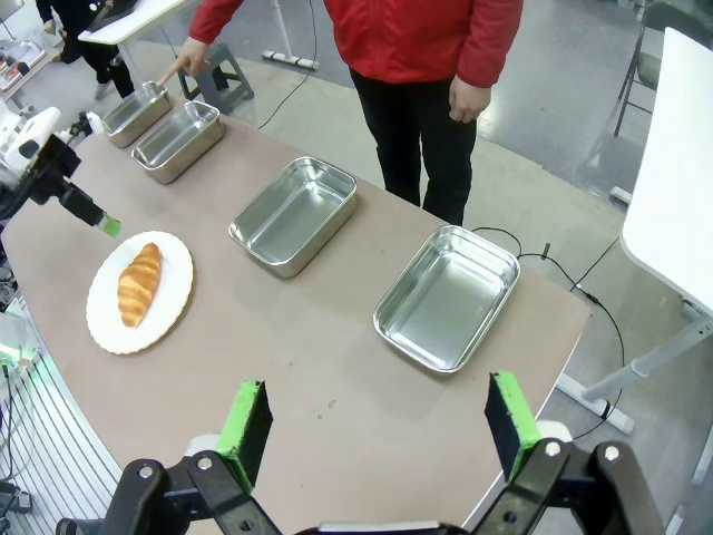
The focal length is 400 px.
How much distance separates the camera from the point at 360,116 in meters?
2.11

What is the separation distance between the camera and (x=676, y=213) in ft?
1.85

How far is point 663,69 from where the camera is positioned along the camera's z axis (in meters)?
0.78

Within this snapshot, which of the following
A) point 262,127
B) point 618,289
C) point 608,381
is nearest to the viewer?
point 608,381

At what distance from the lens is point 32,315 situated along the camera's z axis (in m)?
0.63

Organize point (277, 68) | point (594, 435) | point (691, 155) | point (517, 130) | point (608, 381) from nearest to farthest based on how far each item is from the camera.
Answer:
point (691, 155)
point (608, 381)
point (594, 435)
point (517, 130)
point (277, 68)

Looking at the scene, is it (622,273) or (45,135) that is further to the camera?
(622,273)

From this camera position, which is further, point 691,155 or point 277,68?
point 277,68

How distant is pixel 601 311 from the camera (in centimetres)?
138.3

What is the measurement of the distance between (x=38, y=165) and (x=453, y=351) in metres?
0.61

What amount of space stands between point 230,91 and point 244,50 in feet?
2.53

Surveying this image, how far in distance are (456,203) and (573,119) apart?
1250 millimetres

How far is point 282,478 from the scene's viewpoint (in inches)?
17.85

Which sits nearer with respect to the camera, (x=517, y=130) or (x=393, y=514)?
(x=393, y=514)

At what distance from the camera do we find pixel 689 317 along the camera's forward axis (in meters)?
1.29

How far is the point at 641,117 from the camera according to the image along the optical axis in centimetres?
186.6

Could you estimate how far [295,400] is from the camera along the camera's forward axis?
1.643ft

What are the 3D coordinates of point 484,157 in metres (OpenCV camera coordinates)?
(0.618, -0.574, 1.846)

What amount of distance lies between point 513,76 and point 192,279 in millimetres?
2311

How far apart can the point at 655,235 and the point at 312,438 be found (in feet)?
2.06

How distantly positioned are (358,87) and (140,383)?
0.89 meters

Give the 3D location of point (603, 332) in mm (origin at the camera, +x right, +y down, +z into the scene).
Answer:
(946, 220, 1342)

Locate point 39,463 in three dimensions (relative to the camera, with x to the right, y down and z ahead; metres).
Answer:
(-0.690, 0.407, 0.606)
